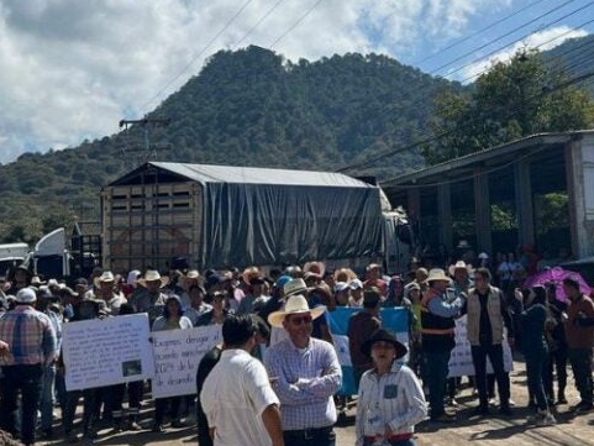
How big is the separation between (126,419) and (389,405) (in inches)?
235

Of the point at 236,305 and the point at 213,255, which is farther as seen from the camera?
the point at 213,255

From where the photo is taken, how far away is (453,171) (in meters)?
26.5

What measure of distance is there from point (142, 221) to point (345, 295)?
8.87 m

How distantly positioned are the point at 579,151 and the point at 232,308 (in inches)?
532

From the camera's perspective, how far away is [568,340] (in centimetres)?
956

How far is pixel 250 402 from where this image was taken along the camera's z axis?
4184 mm

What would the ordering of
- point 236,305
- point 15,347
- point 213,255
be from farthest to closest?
point 213,255
point 236,305
point 15,347

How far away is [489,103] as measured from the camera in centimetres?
4449

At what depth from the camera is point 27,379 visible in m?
8.48

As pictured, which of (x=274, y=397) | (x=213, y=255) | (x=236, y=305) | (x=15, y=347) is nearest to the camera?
(x=274, y=397)

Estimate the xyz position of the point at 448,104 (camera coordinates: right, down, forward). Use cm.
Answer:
(1034, -809, 4793)

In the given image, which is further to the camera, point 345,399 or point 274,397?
point 345,399

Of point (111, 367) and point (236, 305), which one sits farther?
point (236, 305)

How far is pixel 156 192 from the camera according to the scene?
59.4ft

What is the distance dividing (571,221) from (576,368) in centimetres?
1212

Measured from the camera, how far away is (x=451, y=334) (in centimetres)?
937

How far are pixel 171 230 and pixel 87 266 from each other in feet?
23.7

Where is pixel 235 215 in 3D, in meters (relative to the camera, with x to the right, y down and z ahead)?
(-1.55, -0.19, 18.32)

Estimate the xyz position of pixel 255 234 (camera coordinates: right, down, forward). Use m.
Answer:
(-1.08, 0.29, 18.78)

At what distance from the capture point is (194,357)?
974 centimetres

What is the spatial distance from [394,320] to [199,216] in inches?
328

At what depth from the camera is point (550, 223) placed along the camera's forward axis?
3966 centimetres
